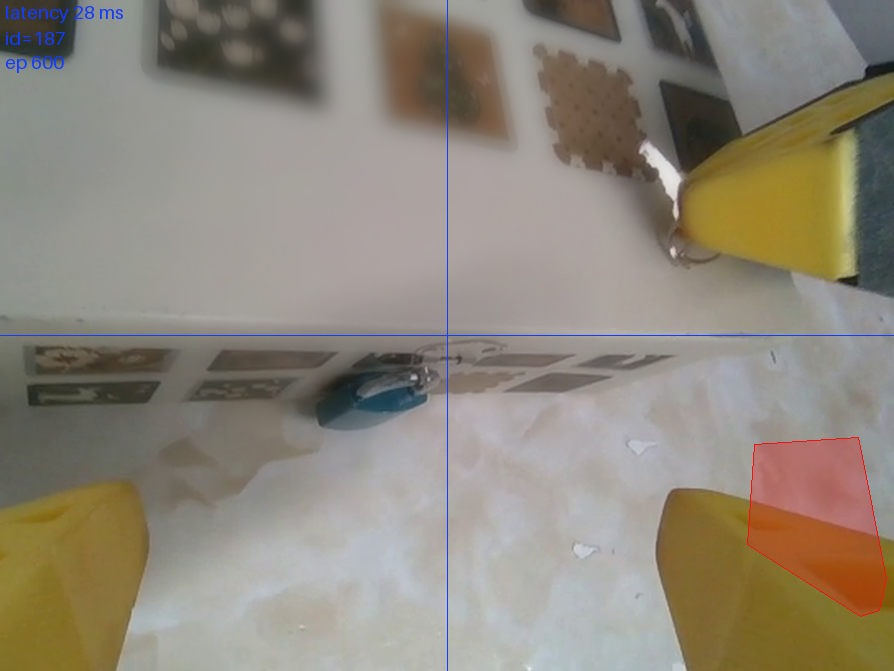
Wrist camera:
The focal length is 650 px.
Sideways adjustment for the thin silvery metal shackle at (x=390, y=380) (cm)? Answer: left by 0.3cm
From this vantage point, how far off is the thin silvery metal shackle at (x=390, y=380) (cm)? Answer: 16.5cm
